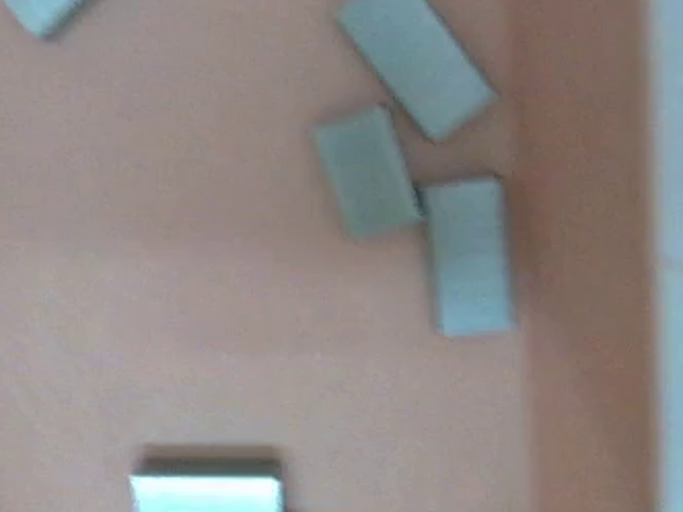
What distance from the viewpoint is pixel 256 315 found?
14.4 centimetres

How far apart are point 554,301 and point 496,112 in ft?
0.108

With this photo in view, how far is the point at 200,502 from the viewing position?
0.482 ft

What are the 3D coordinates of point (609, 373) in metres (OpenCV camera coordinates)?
(0.042, 0.018, 0.131)

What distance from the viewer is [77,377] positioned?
147 millimetres

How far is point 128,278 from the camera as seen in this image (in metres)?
0.142

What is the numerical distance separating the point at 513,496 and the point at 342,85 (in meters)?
0.080

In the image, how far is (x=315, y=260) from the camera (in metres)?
0.141

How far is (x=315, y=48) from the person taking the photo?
133 mm

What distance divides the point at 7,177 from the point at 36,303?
0.024 metres

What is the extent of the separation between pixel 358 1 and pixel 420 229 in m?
0.039

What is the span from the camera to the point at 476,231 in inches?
5.35

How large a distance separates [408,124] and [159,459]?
0.077m

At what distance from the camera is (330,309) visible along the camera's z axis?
0.469 ft

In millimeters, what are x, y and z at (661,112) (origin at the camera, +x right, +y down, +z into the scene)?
(51, -23, 135)

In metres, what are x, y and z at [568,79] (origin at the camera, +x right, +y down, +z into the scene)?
(0.034, -0.027, 0.129)

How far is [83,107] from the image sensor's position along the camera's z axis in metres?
0.136

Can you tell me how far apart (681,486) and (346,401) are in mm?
61
